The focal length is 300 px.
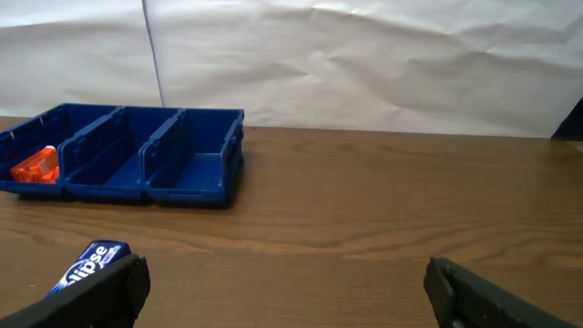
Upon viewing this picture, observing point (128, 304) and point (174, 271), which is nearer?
point (128, 304)

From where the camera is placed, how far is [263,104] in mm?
581

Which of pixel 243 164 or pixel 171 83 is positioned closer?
pixel 243 164

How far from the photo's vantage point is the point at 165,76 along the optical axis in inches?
22.19

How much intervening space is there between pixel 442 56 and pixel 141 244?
0.55 meters

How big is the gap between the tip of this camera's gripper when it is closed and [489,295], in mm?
55

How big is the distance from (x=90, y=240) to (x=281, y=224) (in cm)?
21.5

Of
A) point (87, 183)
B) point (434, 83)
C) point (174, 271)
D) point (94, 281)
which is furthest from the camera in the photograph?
point (434, 83)

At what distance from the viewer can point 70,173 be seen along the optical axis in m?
0.36

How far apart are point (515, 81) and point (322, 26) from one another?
0.36 meters

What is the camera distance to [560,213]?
15.42 inches

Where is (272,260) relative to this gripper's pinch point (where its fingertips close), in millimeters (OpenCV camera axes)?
(-18, 67, 214)

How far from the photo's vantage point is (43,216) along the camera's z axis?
0.36 meters

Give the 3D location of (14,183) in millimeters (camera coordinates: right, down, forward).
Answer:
(-342, 21, 367)

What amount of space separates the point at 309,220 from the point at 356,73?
0.31 m

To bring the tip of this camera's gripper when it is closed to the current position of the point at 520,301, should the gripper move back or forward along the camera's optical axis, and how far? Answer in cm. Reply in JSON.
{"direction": "back", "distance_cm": 3.1}

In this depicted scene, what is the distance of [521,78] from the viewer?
20.86 inches

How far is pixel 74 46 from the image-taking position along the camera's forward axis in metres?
0.55

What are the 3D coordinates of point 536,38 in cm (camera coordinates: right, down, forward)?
(41.2, -21.5, 49.6)

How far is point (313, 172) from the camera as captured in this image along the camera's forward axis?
463mm

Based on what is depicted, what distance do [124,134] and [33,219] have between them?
16.3 cm

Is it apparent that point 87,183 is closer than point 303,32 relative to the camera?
Yes

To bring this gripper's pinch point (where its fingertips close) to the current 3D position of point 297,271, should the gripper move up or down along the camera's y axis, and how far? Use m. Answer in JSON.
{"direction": "down", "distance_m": 0.075}

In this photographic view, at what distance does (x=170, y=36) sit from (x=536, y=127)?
711mm

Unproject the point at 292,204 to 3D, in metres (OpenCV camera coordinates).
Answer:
(0.004, 0.050, 0.395)

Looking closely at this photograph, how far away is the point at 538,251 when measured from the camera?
33.2 cm

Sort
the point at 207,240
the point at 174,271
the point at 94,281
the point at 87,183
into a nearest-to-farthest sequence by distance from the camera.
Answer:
the point at 94,281 < the point at 174,271 < the point at 207,240 < the point at 87,183
